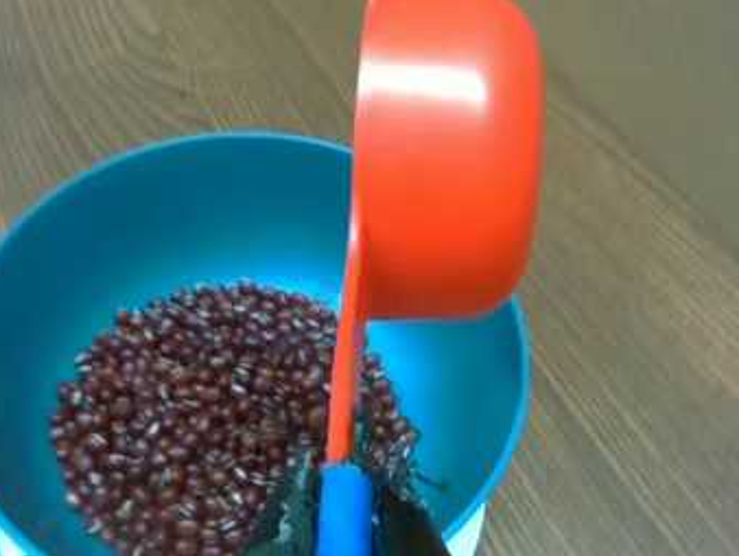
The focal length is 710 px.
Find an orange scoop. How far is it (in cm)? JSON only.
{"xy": [447, 130], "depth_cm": 11.0}
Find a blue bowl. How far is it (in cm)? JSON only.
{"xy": [213, 206], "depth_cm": 27.8}
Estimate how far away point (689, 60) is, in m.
0.410
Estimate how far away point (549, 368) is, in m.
0.340
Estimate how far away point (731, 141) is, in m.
0.399
